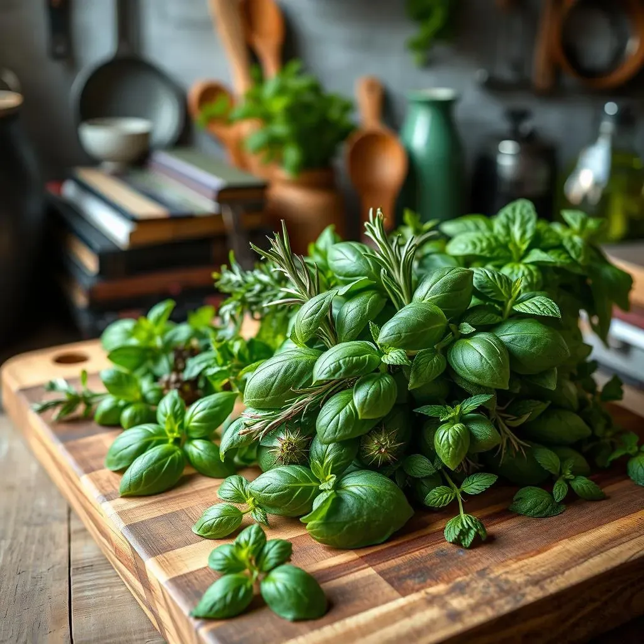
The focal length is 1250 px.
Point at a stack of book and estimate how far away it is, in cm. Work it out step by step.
Pixel: (152, 233)
Edge pixels: (59, 272), (264, 187)
Span in pixels = √((264 − 59)² + (272 − 187)²) = 222 px
True span ≈ 26.9 cm
Depth = focal length × true span ÷ span in pixels = 1250 × 26.9 ÷ 222 = 151.5 cm
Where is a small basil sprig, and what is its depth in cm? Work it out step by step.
Pixel: (263, 571)
Edge pixels: (208, 564), (322, 591)
Span in pixels = √((322 − 208)² + (591 − 564)²) = 117 px
True span ≈ 9.1 cm
Depth = focal length × true span ÷ span in pixels = 1250 × 9.1 ÷ 117 = 97.2 cm
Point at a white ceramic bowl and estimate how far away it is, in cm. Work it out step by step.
Pixel: (116, 139)
Edge pixels: (78, 137), (149, 139)
Span in pixels = √((149 − 78)² + (139 − 137)²) = 71 px
True span ≈ 9.3 cm
Depth = focal length × true span ÷ span in pixels = 1250 × 9.3 ÷ 71 = 163.7 cm
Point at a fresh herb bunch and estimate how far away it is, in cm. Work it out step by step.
Pixel: (292, 119)
Edge pixels: (206, 106), (345, 137)
Span in pixels = √((345 − 206)² + (137 − 106)²) = 142 px
True span ≈ 18.3 cm
Depth = focal length × true span ÷ span in pixels = 1250 × 18.3 ÷ 142 = 161.1 cm
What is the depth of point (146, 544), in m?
1.021
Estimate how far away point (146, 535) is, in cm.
103.1
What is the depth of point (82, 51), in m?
1.685
